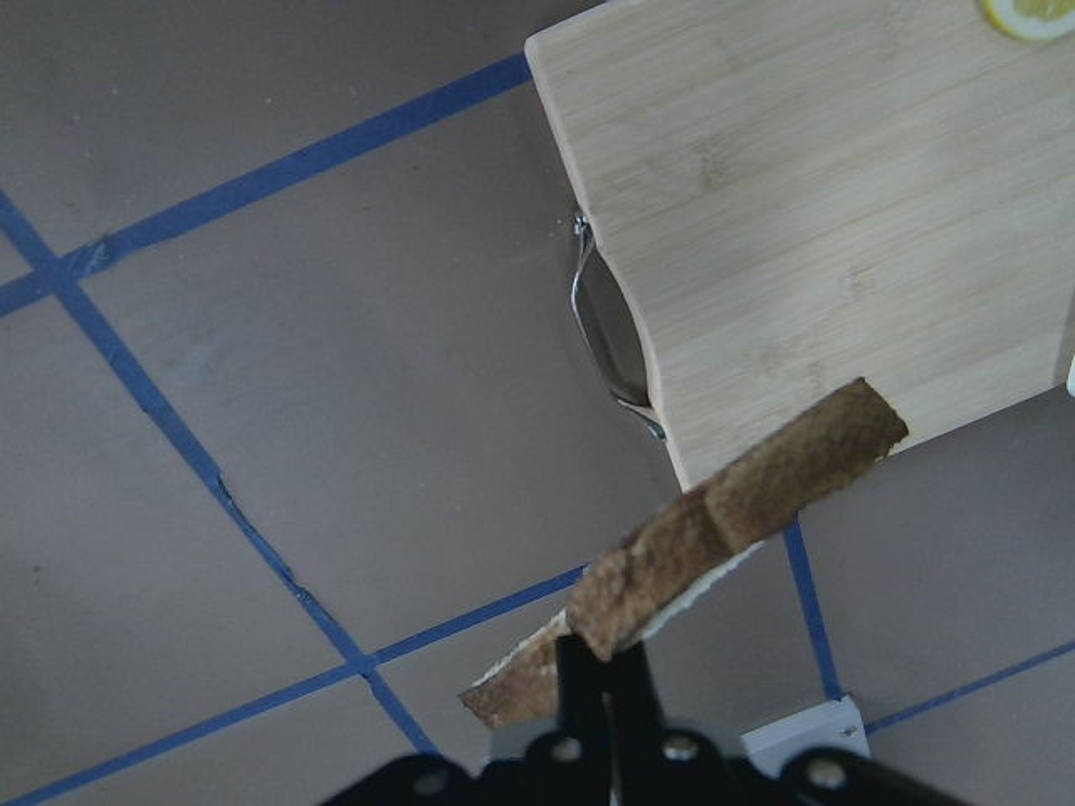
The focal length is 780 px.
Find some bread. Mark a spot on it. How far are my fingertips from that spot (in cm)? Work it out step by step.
Where the fingertips would meet: at (599, 690), depth ≈ 16.0 cm
Bread: at (644, 580), depth ≈ 14.9 cm
Forward = object depth - fingertip depth = 14.9 - 16.0 = -1.1 cm
Right of the fingertips ≈ 0.8 cm
Down from the fingertips ≈ -2.5 cm
Straight-line distance = √(forward² + right² + down²) = √((-1.1)² + 0.8² + (-2.5)²) = 2.8 cm
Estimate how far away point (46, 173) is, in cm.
26.4
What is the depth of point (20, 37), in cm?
24.2
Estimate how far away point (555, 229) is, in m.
0.306
